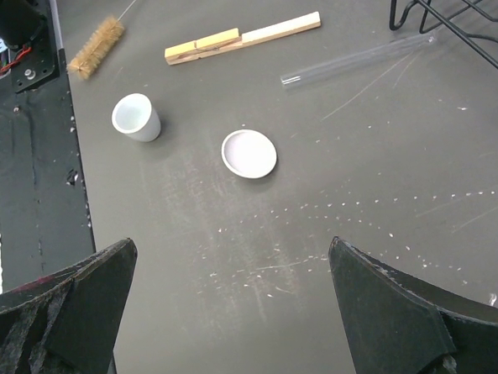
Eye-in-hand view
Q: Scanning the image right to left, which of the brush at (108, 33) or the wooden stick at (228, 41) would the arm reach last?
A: the brush
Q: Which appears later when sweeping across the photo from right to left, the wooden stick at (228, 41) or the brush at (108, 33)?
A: the brush
